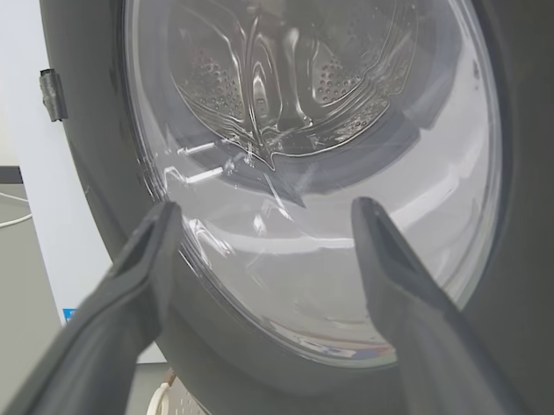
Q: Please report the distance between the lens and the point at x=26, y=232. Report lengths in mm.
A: About 941 mm.
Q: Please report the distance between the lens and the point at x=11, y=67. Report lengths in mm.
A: About 401 mm.
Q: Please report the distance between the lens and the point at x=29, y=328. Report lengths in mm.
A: About 730 mm.
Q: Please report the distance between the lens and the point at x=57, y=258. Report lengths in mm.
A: About 532 mm.
